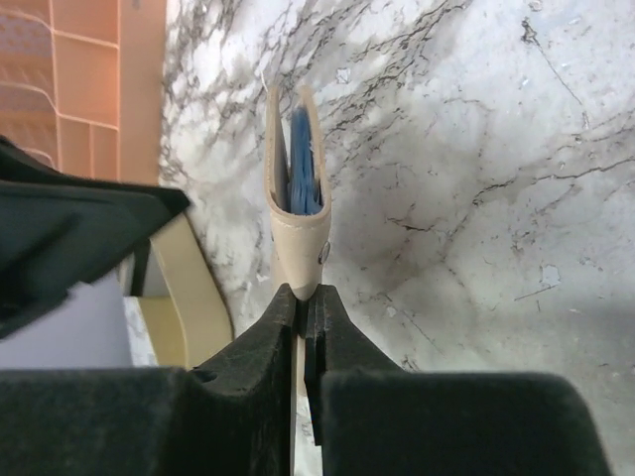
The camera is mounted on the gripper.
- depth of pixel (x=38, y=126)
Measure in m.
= 0.638
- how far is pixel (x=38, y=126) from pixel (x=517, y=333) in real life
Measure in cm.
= 71.1
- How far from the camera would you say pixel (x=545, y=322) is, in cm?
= 15.1
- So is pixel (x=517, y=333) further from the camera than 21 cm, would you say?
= No
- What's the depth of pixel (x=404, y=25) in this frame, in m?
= 0.189
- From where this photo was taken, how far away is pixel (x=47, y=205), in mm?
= 185
